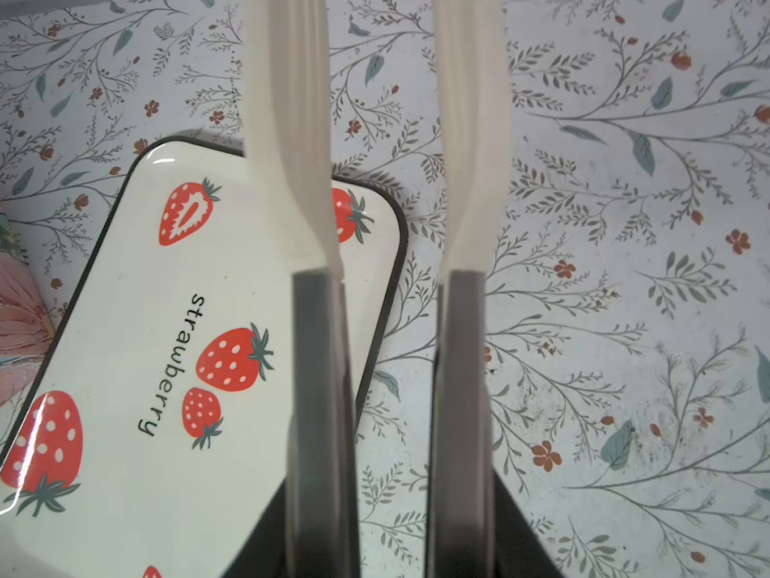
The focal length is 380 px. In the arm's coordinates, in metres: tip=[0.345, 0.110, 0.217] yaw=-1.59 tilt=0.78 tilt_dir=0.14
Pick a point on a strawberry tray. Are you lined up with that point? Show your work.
Strawberry tray: at (138, 473)
Spot straight below the gripper: (432, 403)
Gap right in the image ≈ -0.230 m
Gap up in the image ≈ -0.047 m
Image right, in the arm's axes = (cos(yaw), sin(yaw)) = (cos(-1.59), sin(-1.59)) = (-0.019, -1.000)
Image up, in the arm's axes = (-sin(yaw), cos(yaw)) = (1.000, -0.019)
Move = gap right × image right + gap up × image up = -0.230 × (-0.019, -1.000) + (-0.047) × (1.000, -0.019) = (-0.043, 0.231) m
New position = tip + move = (0.345, 0.110) + (-0.043, 0.231) = (0.302, 0.341) m
Length of the move = √((-0.043)² + 0.231²) = 0.235 m
Lined up (within 0.02 m)? 0.235 ≥ 0.02, so no
